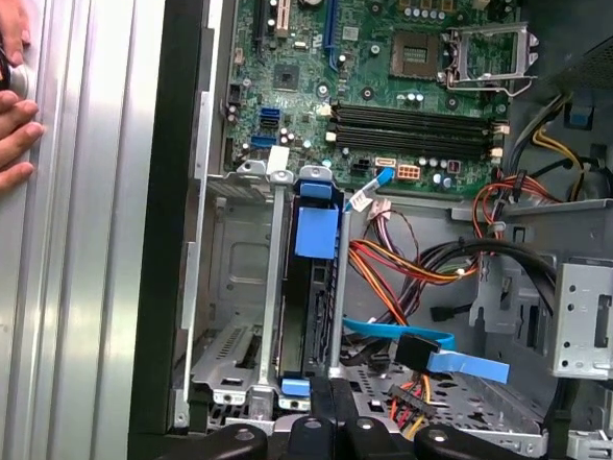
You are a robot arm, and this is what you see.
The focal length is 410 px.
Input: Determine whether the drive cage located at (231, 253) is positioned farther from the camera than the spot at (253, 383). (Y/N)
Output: Y
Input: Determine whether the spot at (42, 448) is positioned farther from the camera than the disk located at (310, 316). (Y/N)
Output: Y
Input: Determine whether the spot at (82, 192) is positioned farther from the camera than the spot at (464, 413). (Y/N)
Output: Y
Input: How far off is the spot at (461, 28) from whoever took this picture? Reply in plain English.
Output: Estimated at 36cm.
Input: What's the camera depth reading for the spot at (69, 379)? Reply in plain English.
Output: Roughly 38cm.
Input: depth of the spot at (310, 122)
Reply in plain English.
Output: Around 36cm.
